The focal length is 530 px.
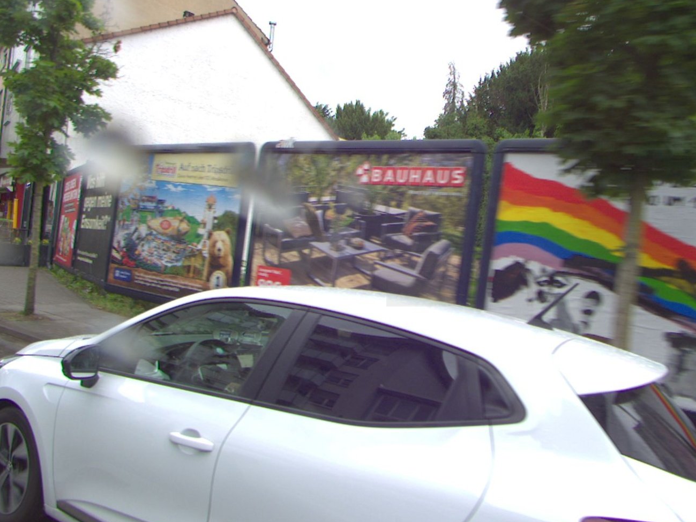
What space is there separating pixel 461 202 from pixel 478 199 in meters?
0.25

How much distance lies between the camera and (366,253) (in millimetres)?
7432

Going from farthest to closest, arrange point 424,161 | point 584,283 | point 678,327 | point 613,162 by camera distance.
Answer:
point 424,161 > point 584,283 > point 678,327 > point 613,162

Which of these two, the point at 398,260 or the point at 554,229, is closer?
the point at 554,229

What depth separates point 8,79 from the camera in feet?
28.9

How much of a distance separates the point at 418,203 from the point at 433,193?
239mm

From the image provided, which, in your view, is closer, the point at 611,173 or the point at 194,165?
the point at 611,173

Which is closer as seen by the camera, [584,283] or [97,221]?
[584,283]

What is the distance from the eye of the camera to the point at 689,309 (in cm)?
519

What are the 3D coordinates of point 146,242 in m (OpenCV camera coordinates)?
(-3.79, -0.33, 10.30)

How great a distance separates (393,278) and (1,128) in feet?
120

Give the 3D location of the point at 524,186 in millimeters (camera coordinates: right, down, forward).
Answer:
(2121, -864, 6245)

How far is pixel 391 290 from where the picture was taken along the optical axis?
23.4ft

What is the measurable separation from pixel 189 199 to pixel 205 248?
0.98 m

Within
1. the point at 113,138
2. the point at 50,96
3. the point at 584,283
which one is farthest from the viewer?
the point at 113,138

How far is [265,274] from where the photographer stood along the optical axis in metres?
8.49

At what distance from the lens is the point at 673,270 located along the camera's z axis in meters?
5.31

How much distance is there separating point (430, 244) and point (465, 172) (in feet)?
3.25

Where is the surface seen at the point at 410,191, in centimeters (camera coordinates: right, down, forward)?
(85, -90, 709)

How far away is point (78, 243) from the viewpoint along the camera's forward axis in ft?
46.3

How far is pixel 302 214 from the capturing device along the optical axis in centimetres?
811

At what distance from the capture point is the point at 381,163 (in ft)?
24.1

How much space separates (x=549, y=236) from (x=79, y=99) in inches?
304
